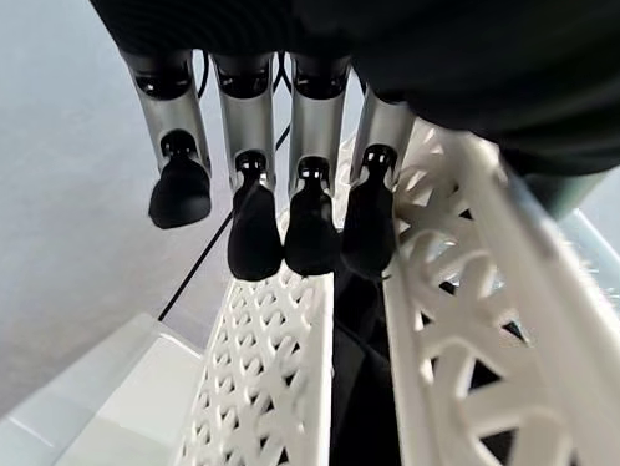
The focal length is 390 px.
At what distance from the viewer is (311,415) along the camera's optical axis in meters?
0.12

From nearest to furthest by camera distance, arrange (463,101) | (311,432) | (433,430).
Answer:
(463,101)
(433,430)
(311,432)

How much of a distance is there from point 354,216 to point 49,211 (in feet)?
1.55

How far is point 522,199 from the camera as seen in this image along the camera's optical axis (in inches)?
4.05

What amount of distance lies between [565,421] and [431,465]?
1.25 inches

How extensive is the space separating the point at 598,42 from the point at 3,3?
2.054 ft

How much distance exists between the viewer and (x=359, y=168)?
127 mm

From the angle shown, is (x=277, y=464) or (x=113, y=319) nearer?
(x=277, y=464)

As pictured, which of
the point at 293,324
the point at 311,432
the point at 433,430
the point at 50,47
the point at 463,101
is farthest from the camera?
the point at 50,47

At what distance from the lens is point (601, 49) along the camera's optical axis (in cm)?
6.4

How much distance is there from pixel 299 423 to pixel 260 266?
0.167ft

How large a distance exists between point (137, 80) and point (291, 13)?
53 millimetres

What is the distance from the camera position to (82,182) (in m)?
0.46

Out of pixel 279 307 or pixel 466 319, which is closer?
pixel 466 319

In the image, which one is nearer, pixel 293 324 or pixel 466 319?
pixel 466 319

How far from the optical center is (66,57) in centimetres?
46.6

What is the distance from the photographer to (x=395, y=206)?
144 millimetres

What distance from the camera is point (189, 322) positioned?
48.4 cm

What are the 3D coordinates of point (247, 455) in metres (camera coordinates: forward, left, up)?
(0.132, 0.021, -0.075)

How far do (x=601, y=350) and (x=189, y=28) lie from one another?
0.10 meters

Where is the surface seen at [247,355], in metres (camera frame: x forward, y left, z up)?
(0.176, 0.029, -0.056)

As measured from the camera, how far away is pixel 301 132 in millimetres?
122

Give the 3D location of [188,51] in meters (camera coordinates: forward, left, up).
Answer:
(0.087, 0.028, 0.041)
